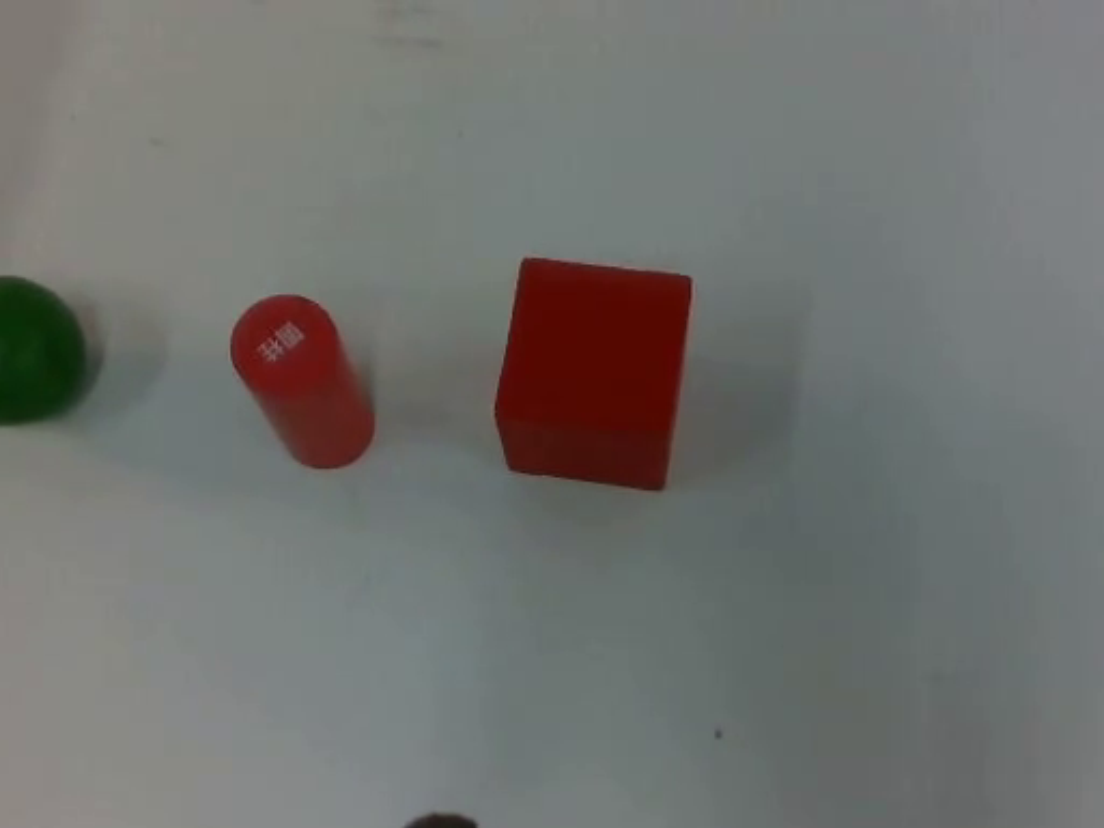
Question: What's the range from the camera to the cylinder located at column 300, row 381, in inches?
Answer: 13.6 inches

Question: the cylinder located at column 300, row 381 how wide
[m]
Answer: 0.027 meters

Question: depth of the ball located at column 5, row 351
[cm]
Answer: 37.9 centimeters

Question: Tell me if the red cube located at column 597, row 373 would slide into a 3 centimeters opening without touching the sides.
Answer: no

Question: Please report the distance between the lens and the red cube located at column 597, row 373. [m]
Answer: 0.350 meters

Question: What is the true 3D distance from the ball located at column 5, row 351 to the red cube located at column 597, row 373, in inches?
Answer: 6.7 inches

